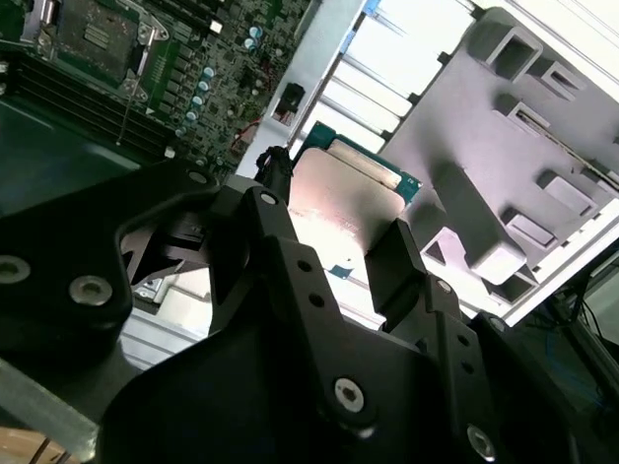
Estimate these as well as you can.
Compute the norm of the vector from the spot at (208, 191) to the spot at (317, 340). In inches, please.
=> ~2.1in
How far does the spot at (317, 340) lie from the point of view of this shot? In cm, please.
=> Looks like 7.0cm.
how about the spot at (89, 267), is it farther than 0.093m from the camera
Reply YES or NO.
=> NO
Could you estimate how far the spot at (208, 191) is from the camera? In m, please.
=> Somewhere near 0.105m.
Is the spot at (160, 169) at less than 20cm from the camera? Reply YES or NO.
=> YES
